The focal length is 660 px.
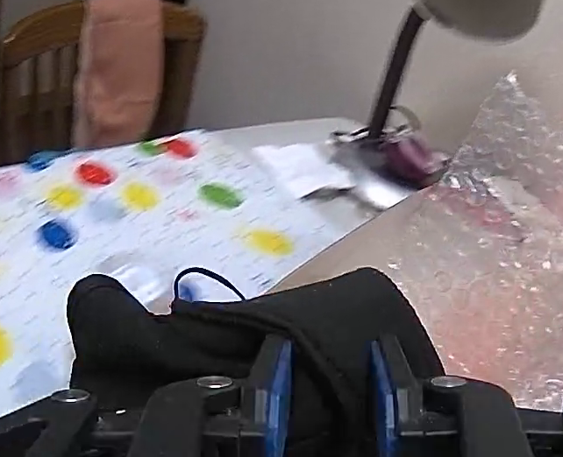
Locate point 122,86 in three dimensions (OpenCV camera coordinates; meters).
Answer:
(-0.311, -0.273, 1.231)

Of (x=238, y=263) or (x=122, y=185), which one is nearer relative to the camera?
(x=238, y=263)

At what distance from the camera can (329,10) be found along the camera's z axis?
1.071 meters

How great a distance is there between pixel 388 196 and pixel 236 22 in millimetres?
607

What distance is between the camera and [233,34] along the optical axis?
1.248 m

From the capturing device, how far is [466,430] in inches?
3.33

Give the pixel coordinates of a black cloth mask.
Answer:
(240,320)

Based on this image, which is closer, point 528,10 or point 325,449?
point 325,449

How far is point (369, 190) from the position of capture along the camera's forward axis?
80.5cm

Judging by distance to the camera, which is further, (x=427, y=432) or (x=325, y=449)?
(x=325, y=449)

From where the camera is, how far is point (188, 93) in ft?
4.530

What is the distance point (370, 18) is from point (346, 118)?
173 millimetres

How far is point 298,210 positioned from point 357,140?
16.8 centimetres

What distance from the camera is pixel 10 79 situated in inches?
40.52

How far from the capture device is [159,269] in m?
0.627

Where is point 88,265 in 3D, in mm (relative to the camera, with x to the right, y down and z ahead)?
(-183, 36, 605)

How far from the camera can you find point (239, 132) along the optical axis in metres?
0.891

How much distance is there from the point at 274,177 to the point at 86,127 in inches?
22.66
